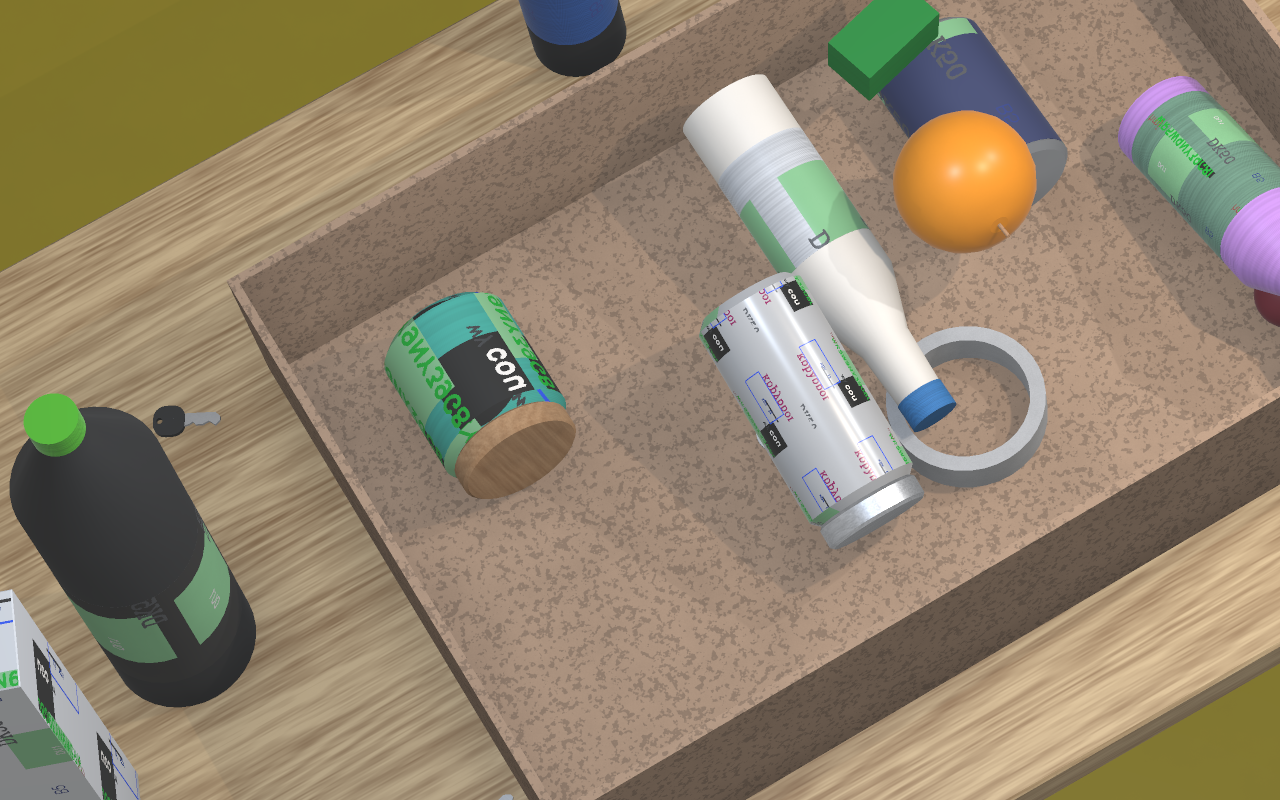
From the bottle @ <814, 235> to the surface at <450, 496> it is 0.3m.
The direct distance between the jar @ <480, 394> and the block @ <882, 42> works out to 0.3m.
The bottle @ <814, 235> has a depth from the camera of 2.5m.
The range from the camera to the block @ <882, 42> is 2.5m.
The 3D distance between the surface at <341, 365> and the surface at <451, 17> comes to 0.9m.
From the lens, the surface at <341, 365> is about 2.6m away.
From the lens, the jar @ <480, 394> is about 2.5m away.
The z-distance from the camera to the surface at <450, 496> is 2.6m.
